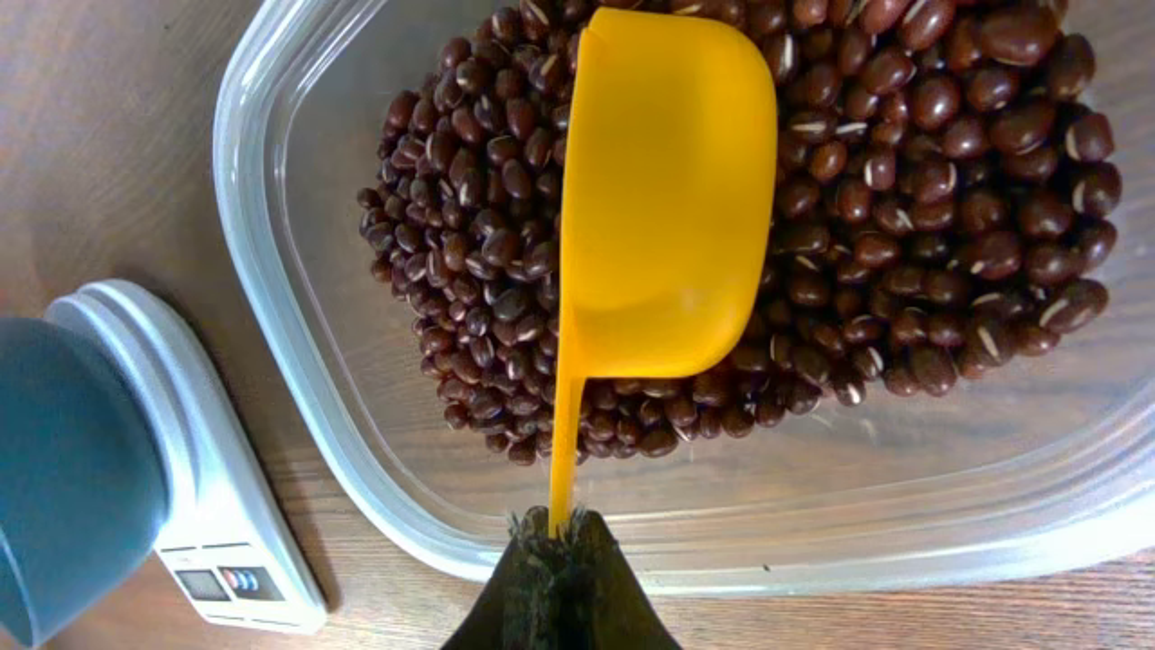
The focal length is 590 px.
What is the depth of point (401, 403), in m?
0.238
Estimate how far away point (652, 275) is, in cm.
8.9
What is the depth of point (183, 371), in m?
0.294
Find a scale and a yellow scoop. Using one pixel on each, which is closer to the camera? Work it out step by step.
Scale: pixel (226, 549), depth ≈ 32.5 cm
Yellow scoop: pixel (668, 197), depth ≈ 8.7 cm
Compare the depths: 8.7 < 32.5
Closer to the camera: yellow scoop
